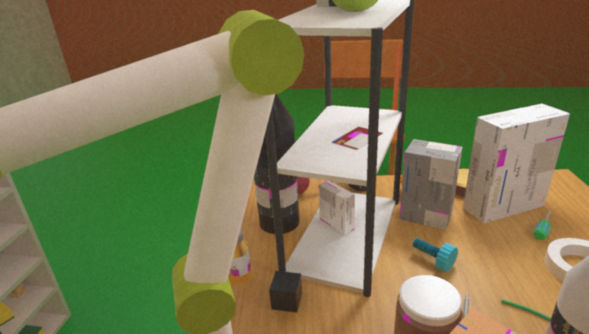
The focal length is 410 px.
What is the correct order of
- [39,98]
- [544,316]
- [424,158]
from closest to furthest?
[39,98]
[544,316]
[424,158]

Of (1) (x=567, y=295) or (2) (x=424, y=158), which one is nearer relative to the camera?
(1) (x=567, y=295)

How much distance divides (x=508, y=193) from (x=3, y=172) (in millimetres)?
833

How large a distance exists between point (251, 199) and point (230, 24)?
631mm

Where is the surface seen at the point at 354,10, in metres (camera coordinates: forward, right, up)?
(0.604, 0.089, 0.232)

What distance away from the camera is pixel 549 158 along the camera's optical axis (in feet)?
2.700

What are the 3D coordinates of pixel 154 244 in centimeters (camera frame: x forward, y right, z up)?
(211.0, -72.3, -40.0)

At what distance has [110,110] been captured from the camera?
13.43 inches

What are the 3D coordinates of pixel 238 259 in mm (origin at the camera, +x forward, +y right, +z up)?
(707, -97, -161)

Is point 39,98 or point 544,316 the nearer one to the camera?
point 39,98

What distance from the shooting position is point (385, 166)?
2711 millimetres

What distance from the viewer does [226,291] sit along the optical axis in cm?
46.2

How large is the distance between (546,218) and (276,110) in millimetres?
585

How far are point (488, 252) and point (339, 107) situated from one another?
40.4 cm

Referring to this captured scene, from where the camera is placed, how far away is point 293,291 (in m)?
0.645

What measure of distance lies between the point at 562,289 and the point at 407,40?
1.589 ft

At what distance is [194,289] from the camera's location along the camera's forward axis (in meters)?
0.452

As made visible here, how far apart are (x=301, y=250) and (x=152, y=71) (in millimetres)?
518

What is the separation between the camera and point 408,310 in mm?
524

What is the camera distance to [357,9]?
23.68 inches

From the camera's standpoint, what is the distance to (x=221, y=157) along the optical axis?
406 mm

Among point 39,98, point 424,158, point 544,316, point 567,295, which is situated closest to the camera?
point 39,98

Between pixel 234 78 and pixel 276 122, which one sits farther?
pixel 276 122
